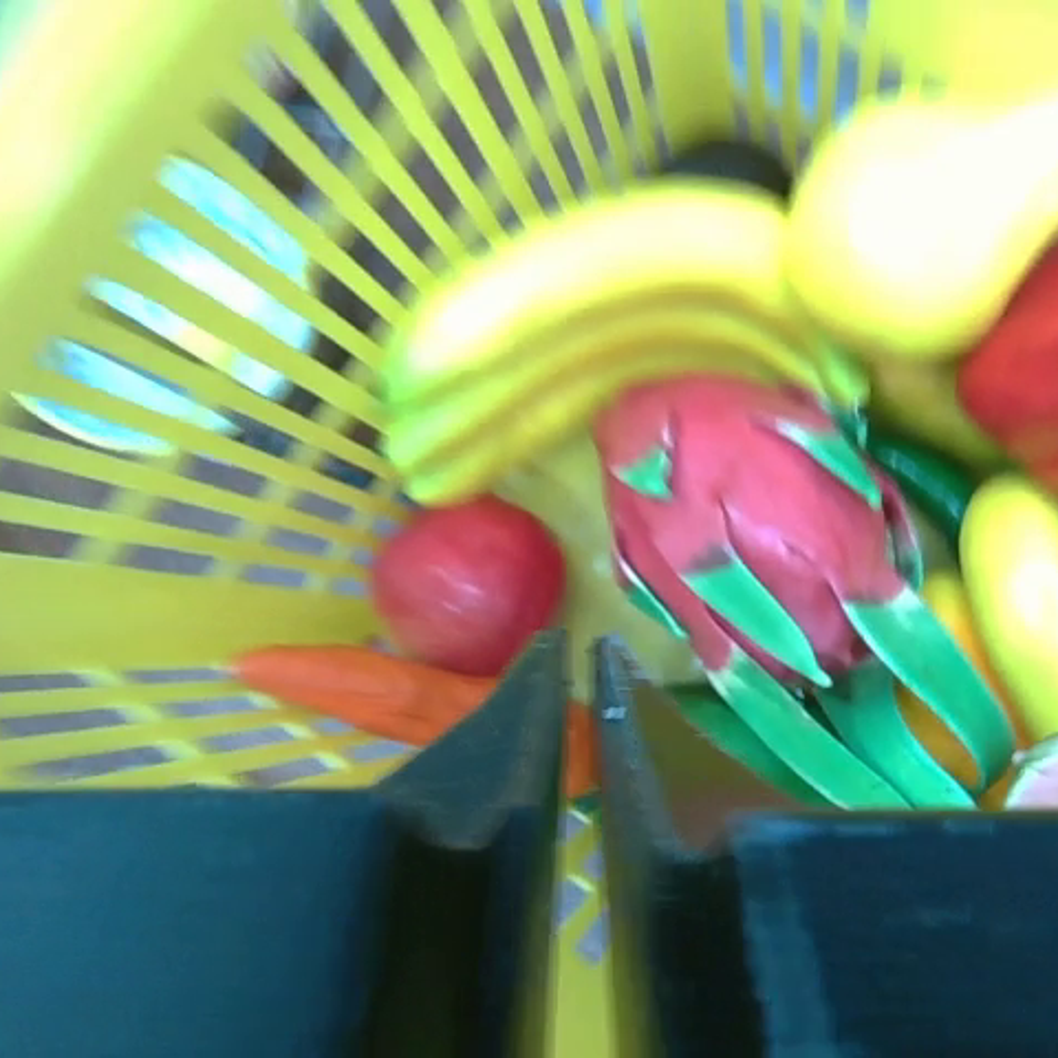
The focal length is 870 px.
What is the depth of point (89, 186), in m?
0.175
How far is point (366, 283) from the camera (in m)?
0.255
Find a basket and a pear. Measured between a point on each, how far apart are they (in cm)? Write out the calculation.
Basket: at (60, 589), depth ≈ 21.8 cm
Pear: at (931, 199), depth ≈ 23.2 cm
Difference across the image ≈ 24.9 cm
Depth difference = 23.2 - 21.8 = 1.4 cm
Total distance = √(difference across the image² + depth difference²) = √(24.9² + 1.4²) = 24.9 cm
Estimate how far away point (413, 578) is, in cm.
30.8
